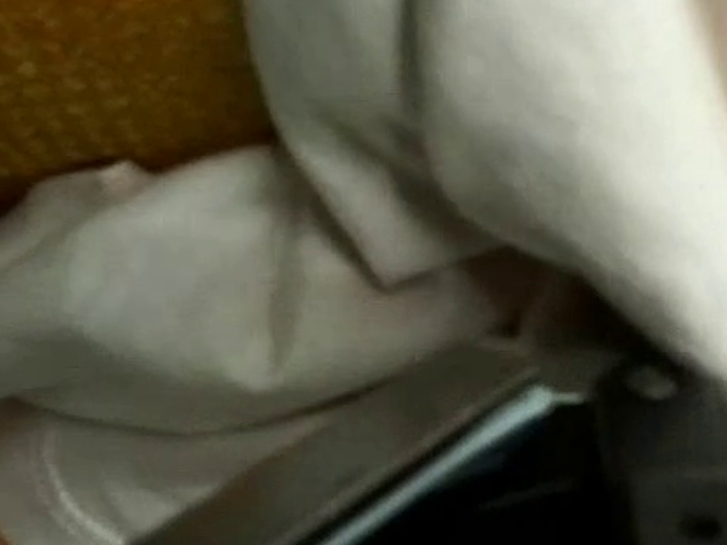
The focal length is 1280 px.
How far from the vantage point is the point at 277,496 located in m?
0.110

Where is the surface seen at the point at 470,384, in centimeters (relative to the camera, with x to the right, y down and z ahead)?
(1.1, 1.1, 12.6)

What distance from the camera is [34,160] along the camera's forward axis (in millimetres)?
183

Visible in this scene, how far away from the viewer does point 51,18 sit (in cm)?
16.7

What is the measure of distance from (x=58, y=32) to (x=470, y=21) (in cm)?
6.4

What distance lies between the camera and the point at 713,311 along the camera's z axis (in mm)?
129

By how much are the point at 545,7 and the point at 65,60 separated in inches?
2.85

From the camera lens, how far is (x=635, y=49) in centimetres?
12.6

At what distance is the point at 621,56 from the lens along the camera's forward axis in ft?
0.413

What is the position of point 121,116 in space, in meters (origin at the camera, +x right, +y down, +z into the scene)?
(-0.032, -0.021, 0.174)

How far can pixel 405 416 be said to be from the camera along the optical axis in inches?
4.76

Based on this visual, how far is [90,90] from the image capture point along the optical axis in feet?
0.566

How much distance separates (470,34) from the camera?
128 mm

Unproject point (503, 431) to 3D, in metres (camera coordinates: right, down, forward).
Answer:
(0.013, 0.015, 0.119)
